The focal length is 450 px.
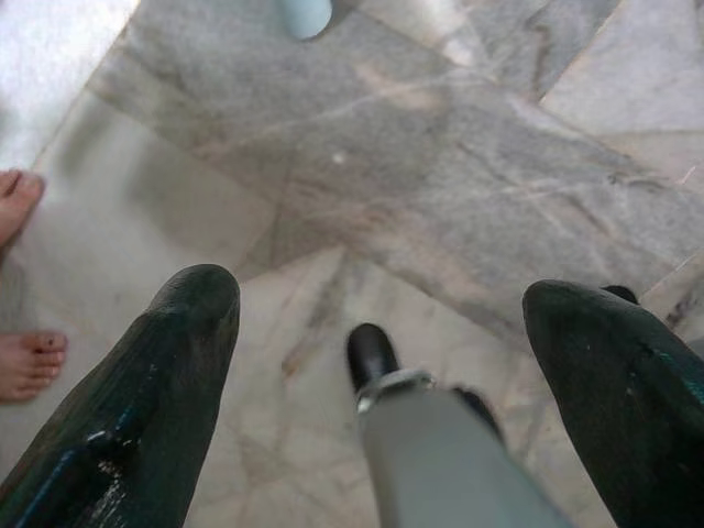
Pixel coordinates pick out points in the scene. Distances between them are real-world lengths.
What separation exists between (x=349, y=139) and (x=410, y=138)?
0.291ft

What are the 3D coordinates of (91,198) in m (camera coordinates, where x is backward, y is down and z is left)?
(-0.669, -0.094, 0.396)

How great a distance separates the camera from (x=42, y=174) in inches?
26.73

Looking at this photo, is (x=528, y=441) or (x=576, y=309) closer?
(x=576, y=309)

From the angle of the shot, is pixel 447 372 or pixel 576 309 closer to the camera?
pixel 576 309

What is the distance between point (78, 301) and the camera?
0.673 m

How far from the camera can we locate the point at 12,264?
0.683m

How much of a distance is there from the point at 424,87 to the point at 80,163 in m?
0.524

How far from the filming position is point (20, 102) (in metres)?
0.681

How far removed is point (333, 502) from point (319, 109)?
1.873ft

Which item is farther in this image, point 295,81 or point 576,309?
point 295,81

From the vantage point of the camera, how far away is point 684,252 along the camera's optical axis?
62.4 cm

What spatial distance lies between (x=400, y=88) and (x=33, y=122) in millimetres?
560

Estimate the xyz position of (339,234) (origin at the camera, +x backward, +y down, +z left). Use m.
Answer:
(-0.646, -0.038, 0.022)

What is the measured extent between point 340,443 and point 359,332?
0.215 metres

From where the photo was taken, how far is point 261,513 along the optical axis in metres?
0.649

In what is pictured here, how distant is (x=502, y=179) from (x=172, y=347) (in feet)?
2.056

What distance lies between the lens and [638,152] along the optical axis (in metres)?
0.627

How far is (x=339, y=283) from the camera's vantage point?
0.646 meters

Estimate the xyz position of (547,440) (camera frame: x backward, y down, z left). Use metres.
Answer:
(-0.625, 0.253, -0.272)

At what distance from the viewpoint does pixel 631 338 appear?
0.068 meters
